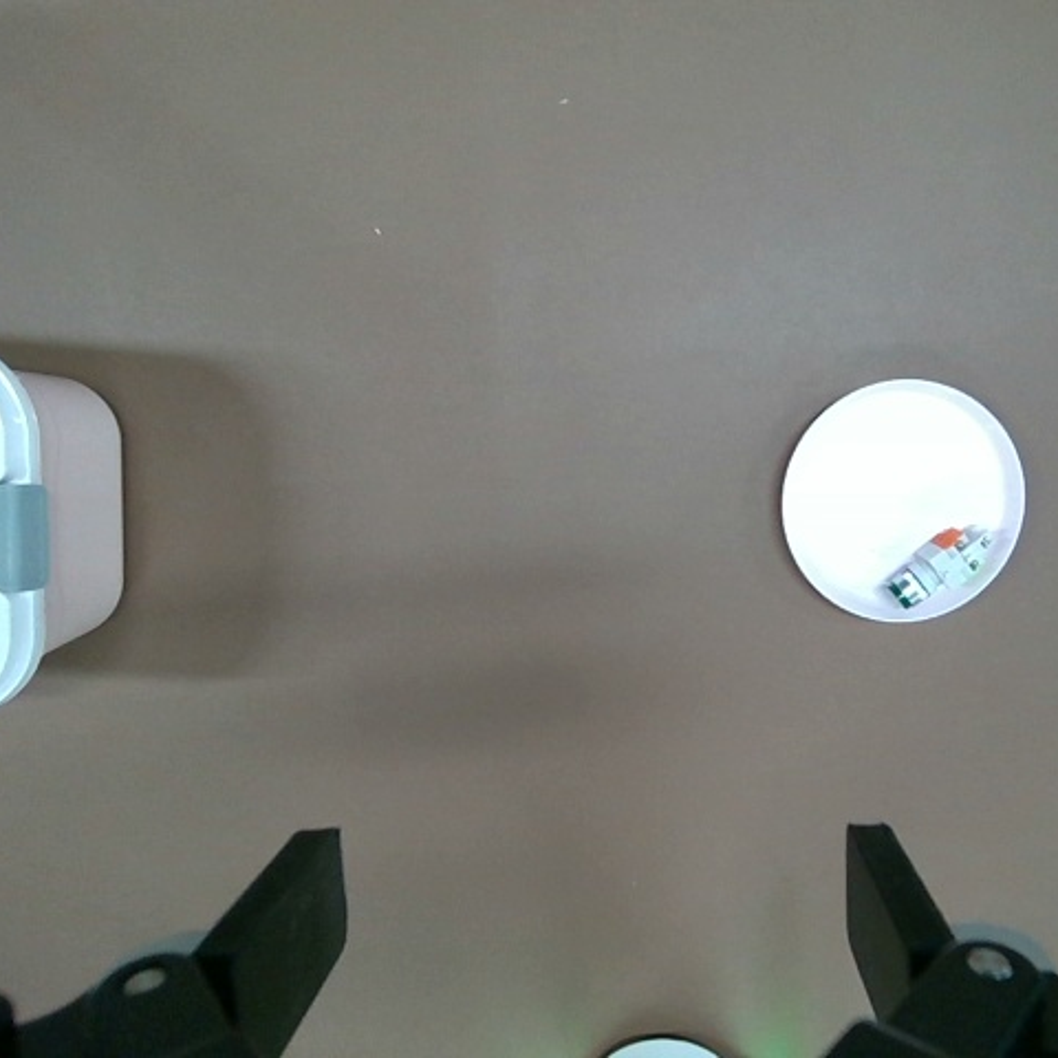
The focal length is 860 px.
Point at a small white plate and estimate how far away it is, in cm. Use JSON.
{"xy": [907, 461], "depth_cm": 65.3}
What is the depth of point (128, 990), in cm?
10.1
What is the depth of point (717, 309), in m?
0.65
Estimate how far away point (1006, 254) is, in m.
0.64
